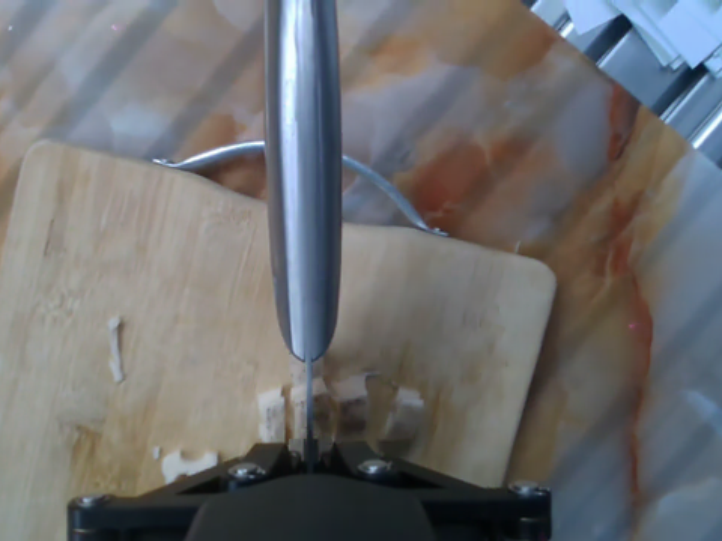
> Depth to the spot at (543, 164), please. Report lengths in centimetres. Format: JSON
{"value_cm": 31.1}
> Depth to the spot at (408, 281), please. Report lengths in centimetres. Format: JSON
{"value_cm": 29.4}
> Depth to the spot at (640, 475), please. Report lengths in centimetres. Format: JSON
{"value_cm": 33.2}
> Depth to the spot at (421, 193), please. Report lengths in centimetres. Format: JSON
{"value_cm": 30.7}
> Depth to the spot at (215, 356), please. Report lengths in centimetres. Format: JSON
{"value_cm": 29.0}
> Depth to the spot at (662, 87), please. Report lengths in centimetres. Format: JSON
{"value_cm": 31.4}
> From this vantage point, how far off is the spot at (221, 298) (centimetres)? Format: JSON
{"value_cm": 28.7}
